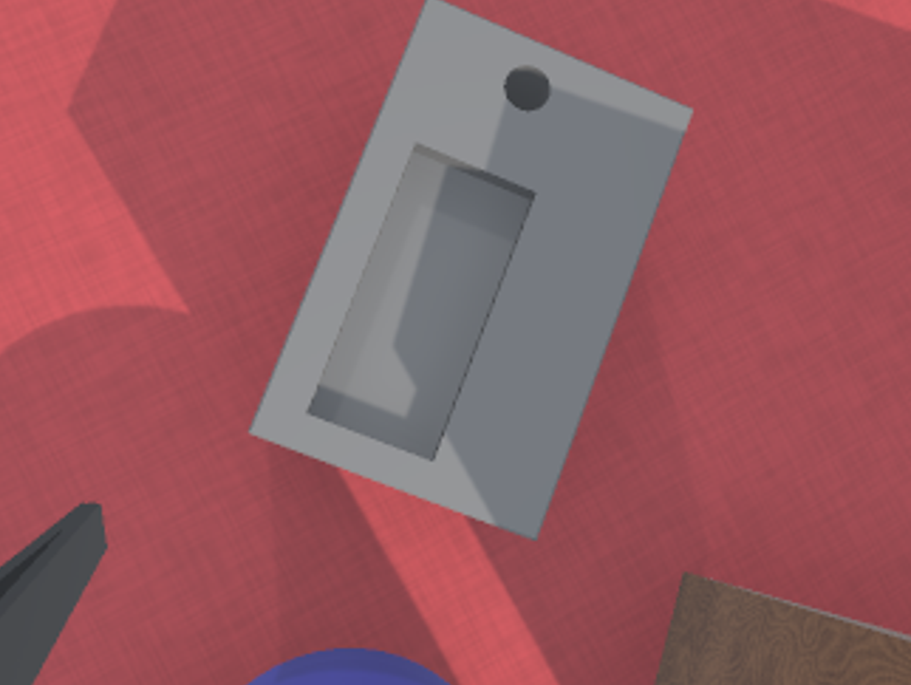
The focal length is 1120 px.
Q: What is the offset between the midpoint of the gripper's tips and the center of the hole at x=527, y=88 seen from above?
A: approximately 86 millimeters
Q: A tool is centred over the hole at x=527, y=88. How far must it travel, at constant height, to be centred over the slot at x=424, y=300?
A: approximately 49 millimeters
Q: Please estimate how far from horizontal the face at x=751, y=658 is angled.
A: approximately 90 degrees
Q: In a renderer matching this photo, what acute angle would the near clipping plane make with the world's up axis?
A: approximately 81 degrees
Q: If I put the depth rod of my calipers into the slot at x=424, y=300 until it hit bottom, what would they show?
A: approximately 7 millimeters
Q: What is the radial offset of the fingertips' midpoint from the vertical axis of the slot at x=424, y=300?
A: approximately 42 millimeters
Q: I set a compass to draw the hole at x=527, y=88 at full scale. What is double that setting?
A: approximately 10 millimeters
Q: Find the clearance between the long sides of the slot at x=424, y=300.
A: approximately 26 millimeters
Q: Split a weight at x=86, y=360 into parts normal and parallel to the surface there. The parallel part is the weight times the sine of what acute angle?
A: approximately 0 degrees
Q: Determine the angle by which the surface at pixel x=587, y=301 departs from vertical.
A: approximately 90 degrees
